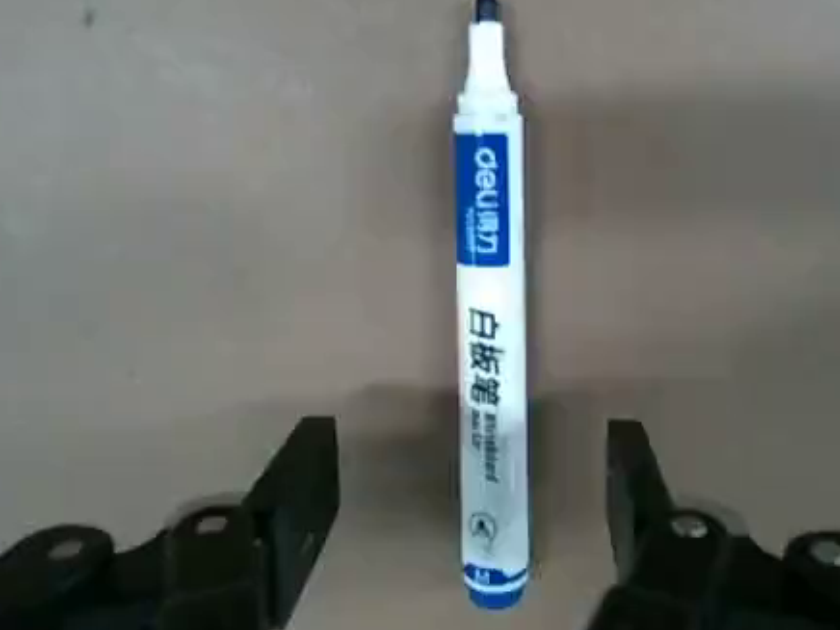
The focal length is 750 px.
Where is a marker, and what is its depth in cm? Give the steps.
Pixel: (486, 130)
Edge pixels: (458, 299), (523, 298)
Size in pixels = sqrt((523 - 458)**2 + (299 - 298)**2) = 65 px
Physical size ~ 1.4 cm
Distance = focal length * physical size / size in pixels = 750 * 1.4 / 65 = 16.2 cm
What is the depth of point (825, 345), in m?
0.174
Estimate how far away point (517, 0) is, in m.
0.165
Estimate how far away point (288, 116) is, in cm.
16.7
